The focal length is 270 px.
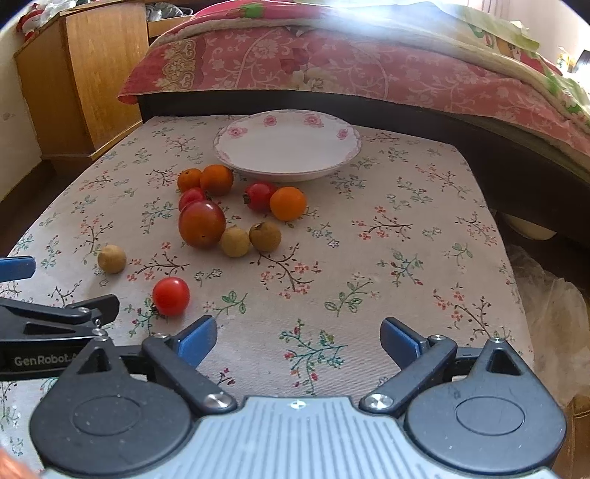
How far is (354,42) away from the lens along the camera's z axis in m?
0.32

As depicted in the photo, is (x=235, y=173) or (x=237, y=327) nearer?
(x=237, y=327)

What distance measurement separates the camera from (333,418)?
0.167 feet

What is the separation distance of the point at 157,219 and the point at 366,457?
285 mm

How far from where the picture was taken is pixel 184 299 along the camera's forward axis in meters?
0.18

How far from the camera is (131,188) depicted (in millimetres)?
298

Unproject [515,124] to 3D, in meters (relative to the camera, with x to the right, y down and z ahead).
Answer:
(0.371, -0.224, 0.316)

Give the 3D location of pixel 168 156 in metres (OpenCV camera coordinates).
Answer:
(-0.187, -0.143, 0.347)

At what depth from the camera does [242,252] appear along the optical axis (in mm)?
224

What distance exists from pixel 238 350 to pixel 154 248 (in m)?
0.13

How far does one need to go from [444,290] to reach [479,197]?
175mm

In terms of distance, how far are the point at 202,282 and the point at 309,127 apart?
27.4 centimetres

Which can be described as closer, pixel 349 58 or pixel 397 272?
pixel 397 272

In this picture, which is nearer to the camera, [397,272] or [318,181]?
[397,272]

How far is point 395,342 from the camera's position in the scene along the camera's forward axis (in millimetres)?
105

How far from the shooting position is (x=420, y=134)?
38.8cm

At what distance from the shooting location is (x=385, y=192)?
0.30 m

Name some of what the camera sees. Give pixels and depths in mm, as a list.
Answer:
- lone longan (111, 259): 202 mm
- lone cherry tomato (170, 296): 180 mm
- white plate (288, 147): 344 mm
- large red tomato (202, 224): 216 mm
